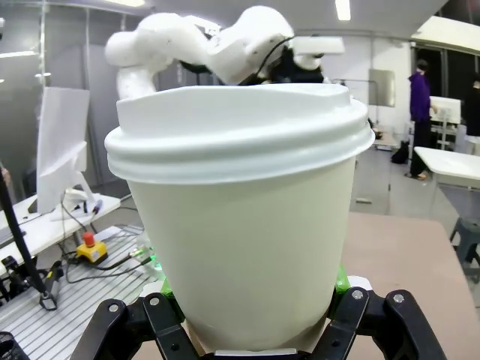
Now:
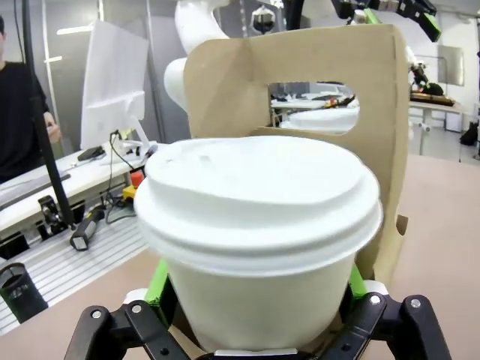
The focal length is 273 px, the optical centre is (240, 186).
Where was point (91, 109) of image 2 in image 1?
[44, 176]
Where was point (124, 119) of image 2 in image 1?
[71, 177]
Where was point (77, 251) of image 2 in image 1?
[47, 311]
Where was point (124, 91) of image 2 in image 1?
[69, 148]
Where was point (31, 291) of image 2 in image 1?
[21, 355]
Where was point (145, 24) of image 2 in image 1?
[83, 54]
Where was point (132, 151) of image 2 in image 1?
[79, 207]
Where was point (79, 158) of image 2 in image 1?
[29, 210]
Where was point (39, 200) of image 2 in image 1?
[3, 261]
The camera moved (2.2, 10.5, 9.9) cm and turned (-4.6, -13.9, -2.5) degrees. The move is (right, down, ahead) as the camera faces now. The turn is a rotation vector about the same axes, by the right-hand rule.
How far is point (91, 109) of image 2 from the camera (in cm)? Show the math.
Match in image 1: (44, 176)
Lens distortion: too large to triangulate
Depth ≈ 63.9 cm
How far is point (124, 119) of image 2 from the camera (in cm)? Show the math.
Match in image 1: (71, 177)
Lens distortion: too large to triangulate
Depth ≈ 88.4 cm
